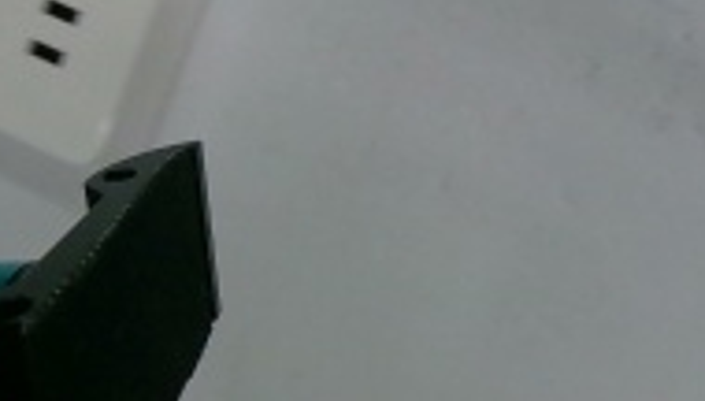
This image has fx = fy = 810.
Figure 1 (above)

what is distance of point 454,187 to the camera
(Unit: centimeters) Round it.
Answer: 26
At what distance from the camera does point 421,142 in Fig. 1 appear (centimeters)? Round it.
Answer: 26
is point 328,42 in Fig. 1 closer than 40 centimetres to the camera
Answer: Yes
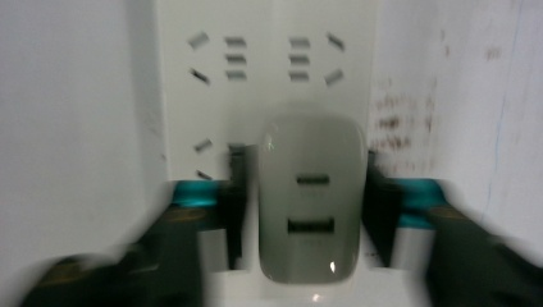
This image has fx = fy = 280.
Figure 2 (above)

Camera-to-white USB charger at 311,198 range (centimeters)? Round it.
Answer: 9
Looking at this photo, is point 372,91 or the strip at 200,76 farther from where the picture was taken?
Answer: point 372,91
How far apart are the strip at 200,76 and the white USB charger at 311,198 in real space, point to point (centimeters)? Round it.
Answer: 6
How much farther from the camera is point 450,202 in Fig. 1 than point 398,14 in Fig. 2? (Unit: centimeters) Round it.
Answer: 13
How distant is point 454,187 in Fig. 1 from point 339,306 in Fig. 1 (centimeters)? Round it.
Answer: 6
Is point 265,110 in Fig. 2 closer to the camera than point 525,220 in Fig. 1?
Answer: Yes
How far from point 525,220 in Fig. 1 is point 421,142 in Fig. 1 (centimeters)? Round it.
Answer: 4
